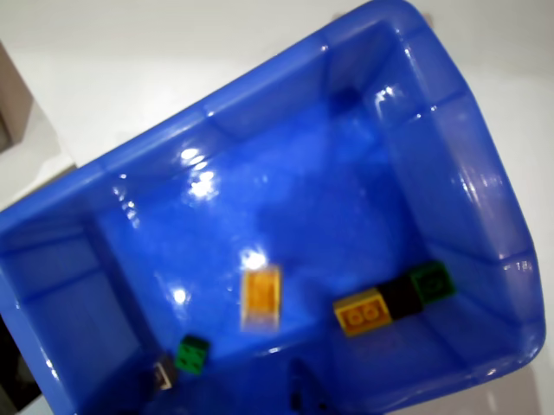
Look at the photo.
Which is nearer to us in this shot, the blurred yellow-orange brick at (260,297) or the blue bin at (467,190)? The blue bin
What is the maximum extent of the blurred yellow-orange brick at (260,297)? ~4.0cm
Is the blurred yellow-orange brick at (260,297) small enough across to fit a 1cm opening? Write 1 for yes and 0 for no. 0
